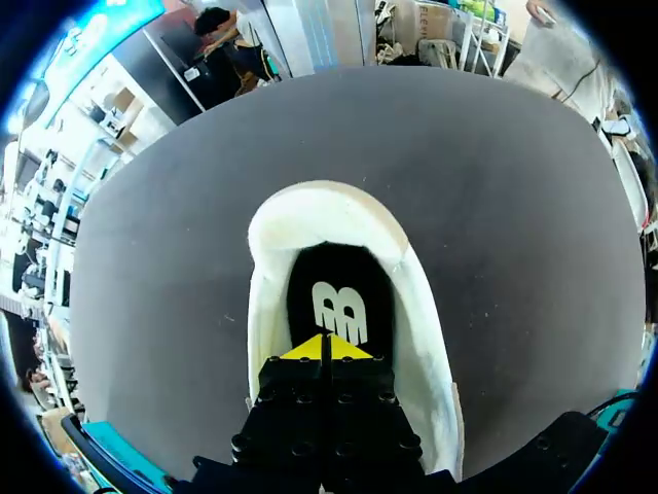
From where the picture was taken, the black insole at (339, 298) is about 122 mm away.
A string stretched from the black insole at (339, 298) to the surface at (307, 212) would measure 71 mm.
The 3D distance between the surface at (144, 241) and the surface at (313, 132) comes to 279 mm.
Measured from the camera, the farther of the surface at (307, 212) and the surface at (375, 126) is the surface at (375, 126).
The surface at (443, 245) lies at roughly 164 mm from the camera.
